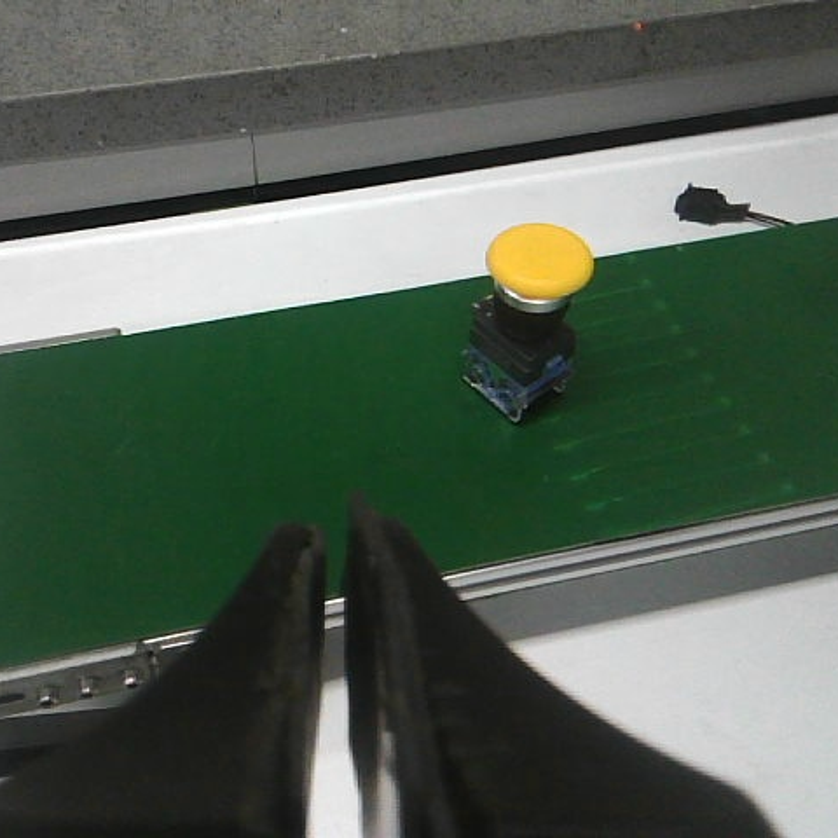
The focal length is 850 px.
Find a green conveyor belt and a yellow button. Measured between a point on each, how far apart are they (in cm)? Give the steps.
Green conveyor belt: pixel (117, 472), depth: about 34.5 cm
Yellow button: pixel (542, 261), depth: about 29.7 cm
Offset in the image plane: about 17.7 cm
Depth offset = 34.5 - 29.7 = 4.8 cm
Distance = sqrt(offset in the image plane^2 + depth offset^2) = sqrt(17.7^2 + 4.8^2) = 18.3 cm
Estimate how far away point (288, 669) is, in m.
0.080
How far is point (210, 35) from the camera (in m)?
0.511
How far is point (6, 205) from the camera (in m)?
0.531
